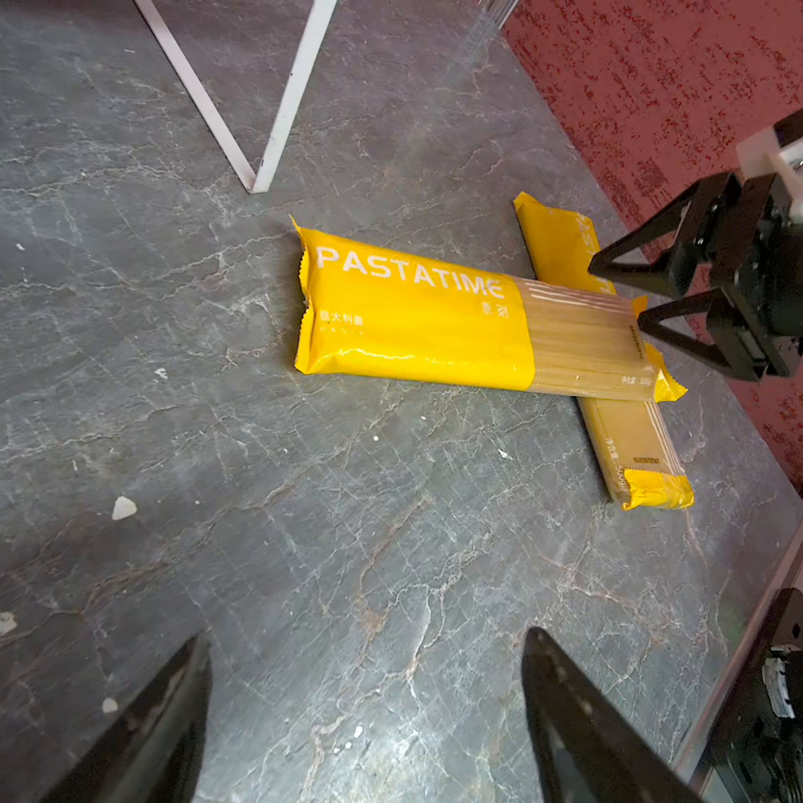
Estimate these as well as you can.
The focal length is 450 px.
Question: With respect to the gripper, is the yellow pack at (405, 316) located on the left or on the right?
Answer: Right.

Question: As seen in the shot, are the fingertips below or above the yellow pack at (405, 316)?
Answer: Below.

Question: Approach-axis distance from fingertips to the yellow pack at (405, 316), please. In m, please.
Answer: Around 0.193m.

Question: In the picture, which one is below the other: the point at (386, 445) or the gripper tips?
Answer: The gripper tips.

